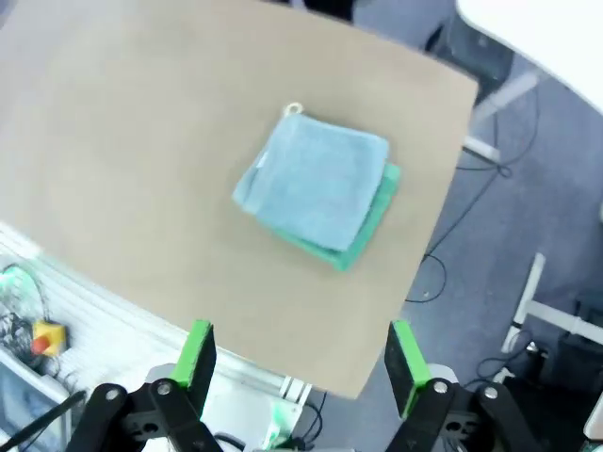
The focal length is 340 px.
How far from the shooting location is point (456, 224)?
4.589 ft

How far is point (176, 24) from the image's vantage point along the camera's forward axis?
522mm

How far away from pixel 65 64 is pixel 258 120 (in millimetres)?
467

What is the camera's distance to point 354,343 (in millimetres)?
532

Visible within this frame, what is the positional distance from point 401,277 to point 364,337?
0.378ft

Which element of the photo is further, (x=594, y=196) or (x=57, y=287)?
(x=594, y=196)

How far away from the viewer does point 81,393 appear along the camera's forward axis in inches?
24.88

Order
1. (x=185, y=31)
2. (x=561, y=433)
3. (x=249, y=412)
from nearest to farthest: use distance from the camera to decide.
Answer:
(x=185, y=31) → (x=249, y=412) → (x=561, y=433)

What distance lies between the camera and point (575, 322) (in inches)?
37.35

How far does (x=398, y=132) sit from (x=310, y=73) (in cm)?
17.2

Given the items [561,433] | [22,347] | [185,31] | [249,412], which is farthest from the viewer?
[561,433]

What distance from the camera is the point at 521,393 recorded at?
1178 millimetres

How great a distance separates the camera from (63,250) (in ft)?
1.785

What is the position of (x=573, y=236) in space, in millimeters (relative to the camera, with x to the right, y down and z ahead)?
(1414, 22, 1378)

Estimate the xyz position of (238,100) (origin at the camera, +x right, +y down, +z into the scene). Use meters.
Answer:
(-0.104, -0.216, 0.523)

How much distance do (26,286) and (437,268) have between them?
150.9 centimetres

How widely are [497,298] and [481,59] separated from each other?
1.052 meters

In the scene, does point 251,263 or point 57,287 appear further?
point 57,287

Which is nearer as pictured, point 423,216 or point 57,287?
point 423,216

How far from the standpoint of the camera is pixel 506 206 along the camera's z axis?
138.8cm

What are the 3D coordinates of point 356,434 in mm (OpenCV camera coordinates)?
(264, 982, 1443)

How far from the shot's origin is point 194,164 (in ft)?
1.737

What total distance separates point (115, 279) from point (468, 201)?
1.389 meters
